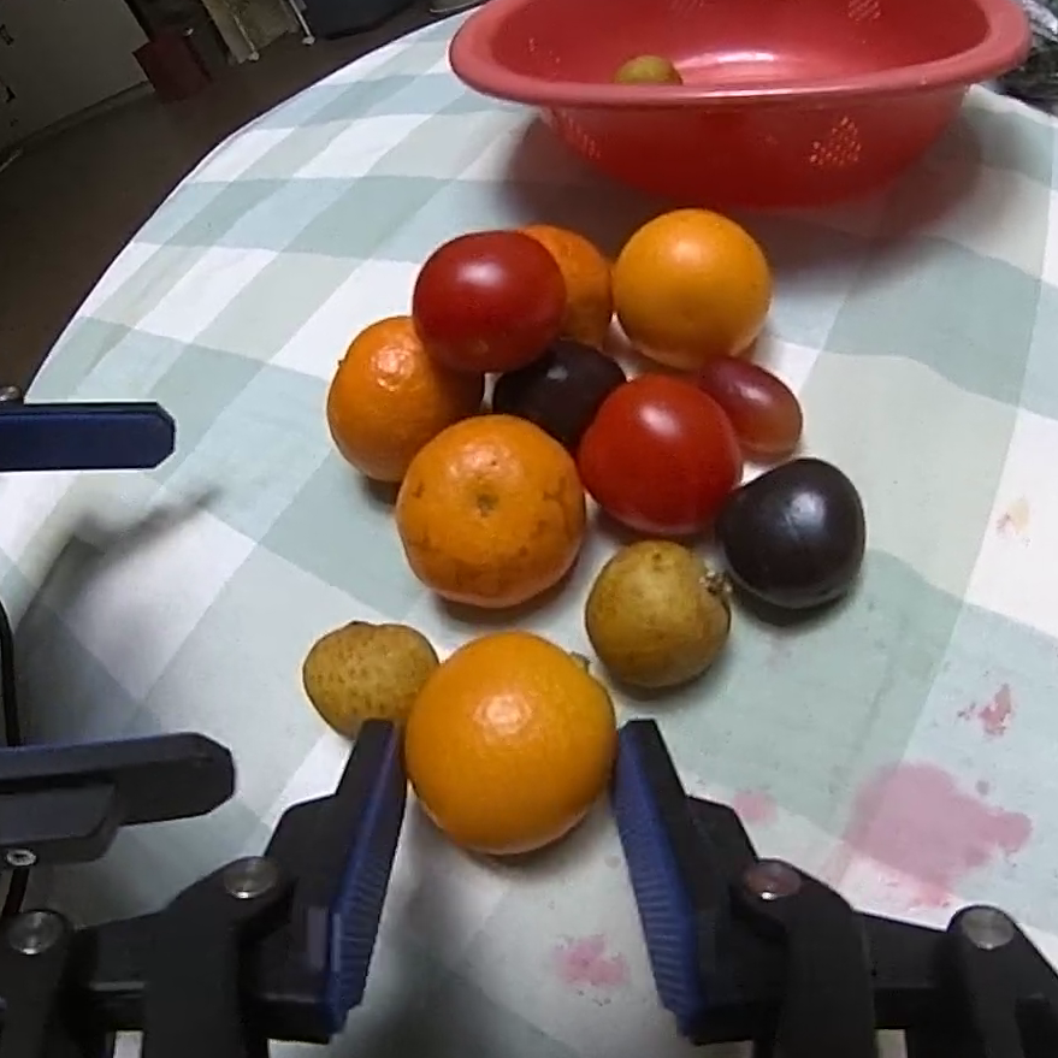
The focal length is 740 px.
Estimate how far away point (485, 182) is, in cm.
25.5
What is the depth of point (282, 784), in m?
0.150
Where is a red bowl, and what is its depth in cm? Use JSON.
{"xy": [827, 53], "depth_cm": 23.2}
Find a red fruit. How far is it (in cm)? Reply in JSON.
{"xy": [486, 308], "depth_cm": 13.6}
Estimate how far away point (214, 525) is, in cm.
19.9
